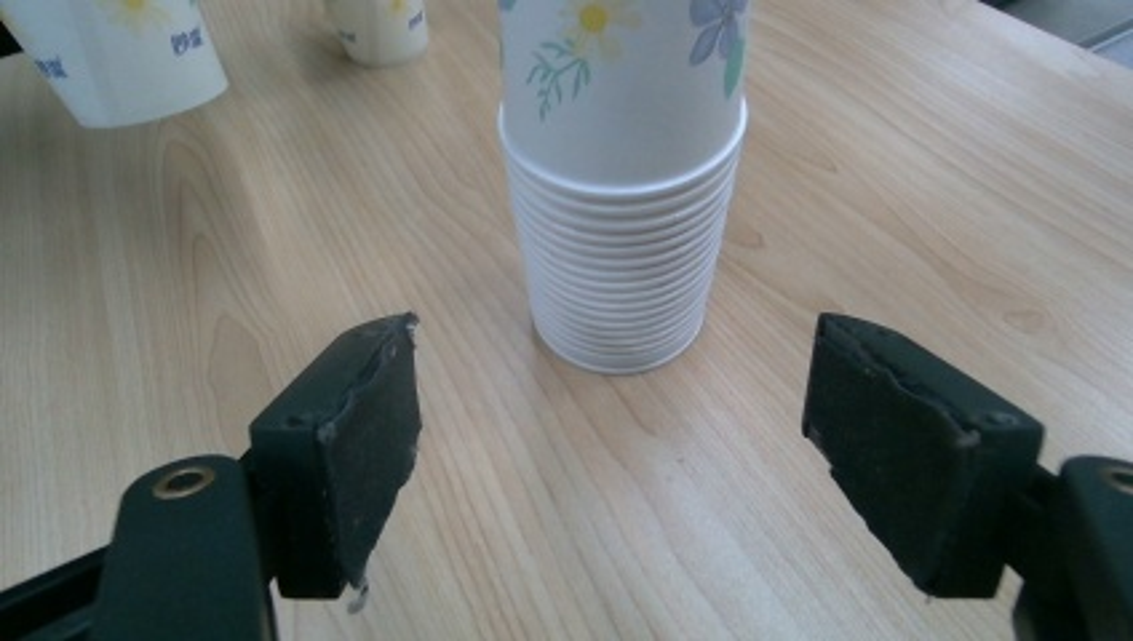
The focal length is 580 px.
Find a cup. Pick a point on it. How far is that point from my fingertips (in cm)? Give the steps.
Where the fingertips would meet: at (611, 354), depth: about 11.2 cm
Cup: at (388, 46), depth: about 35.0 cm
Forward = object depth - fingertip depth = 35.0 - 11.2 = 23.8 cm
Right of the fingertips: about -11.6 cm
Down from the fingertips: about -17.2 cm
Total distance = sqrt(forward^2 + right^2 + down^2) = sqrt(23.8^2 + (-11.6)^2 + (-17.2)^2) = 31.6 cm
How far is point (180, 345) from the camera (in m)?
0.25
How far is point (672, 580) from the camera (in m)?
0.18
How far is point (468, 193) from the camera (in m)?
0.29
